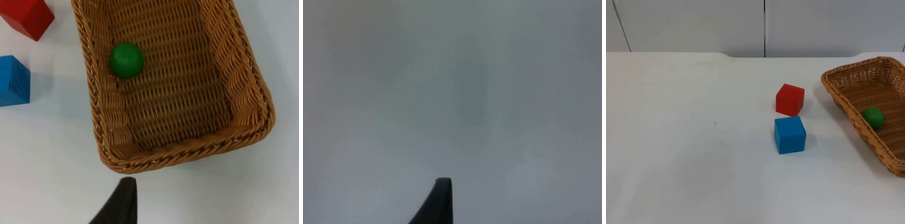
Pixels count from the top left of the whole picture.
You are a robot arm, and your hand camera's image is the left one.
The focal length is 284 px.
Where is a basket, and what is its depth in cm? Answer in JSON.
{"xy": [100, 107], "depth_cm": 31.6}
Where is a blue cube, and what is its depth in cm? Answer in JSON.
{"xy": [13, 81], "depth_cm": 36.1}
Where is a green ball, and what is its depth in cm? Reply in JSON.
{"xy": [126, 60], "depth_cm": 34.6}
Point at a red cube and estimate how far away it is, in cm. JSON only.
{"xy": [27, 16], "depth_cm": 38.0}
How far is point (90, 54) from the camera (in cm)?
33.8
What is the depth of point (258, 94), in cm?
30.4
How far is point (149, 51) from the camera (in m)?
0.387
